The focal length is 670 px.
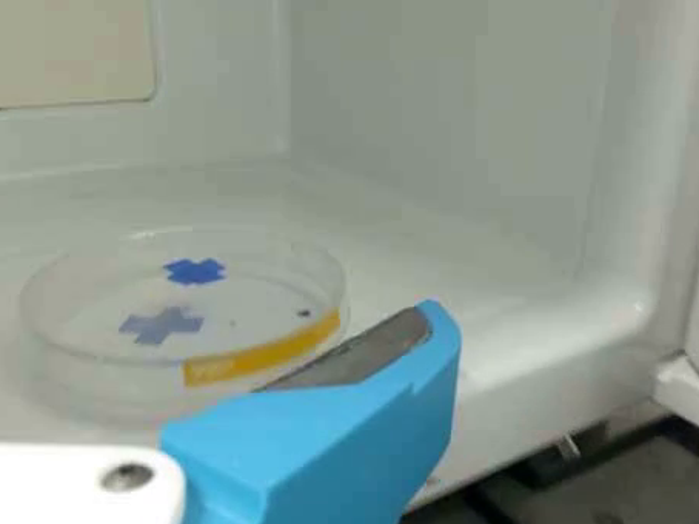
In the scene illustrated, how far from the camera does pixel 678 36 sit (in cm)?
21.2

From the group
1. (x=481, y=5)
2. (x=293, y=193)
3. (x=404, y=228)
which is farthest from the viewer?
(x=293, y=193)

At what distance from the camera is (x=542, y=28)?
25.8 cm

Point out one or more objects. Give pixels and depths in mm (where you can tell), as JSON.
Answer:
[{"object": "petri dish", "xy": [179, 310], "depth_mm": 252}, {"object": "yellow strip", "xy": [264, 353]}]

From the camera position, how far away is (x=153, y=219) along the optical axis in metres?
0.36

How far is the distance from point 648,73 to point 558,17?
0.05 meters

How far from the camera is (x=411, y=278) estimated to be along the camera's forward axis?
28.7cm

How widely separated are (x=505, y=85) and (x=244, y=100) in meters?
0.22

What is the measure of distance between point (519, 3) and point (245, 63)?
226 mm

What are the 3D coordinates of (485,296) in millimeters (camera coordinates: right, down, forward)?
(54, 14, 269)

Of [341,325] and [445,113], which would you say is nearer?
[341,325]

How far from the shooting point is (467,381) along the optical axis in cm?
21.1

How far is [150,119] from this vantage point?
1.398ft

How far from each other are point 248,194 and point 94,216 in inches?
3.48

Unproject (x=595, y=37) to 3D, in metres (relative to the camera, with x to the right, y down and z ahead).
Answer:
(0.087, -0.080, 0.238)

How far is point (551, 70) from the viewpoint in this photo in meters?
0.26

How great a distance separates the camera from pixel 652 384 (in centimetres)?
25.7

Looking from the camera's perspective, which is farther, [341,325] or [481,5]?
[481,5]
